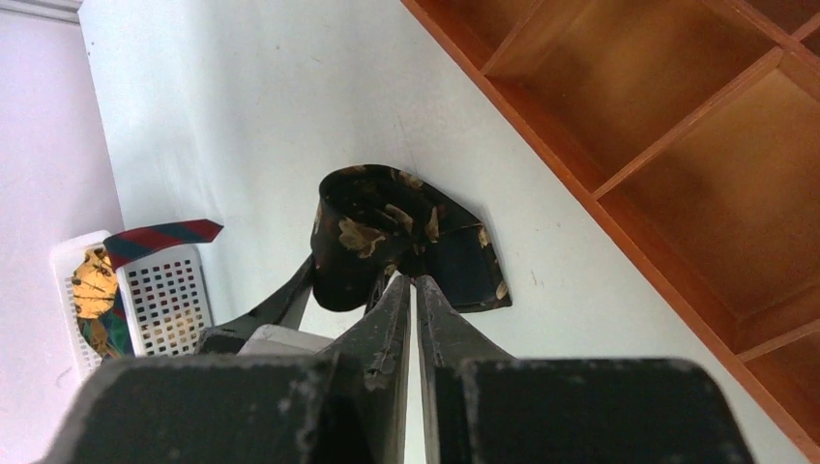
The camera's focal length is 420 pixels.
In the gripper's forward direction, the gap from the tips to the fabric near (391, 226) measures 10 cm.
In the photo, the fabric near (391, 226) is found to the left of the gripper.
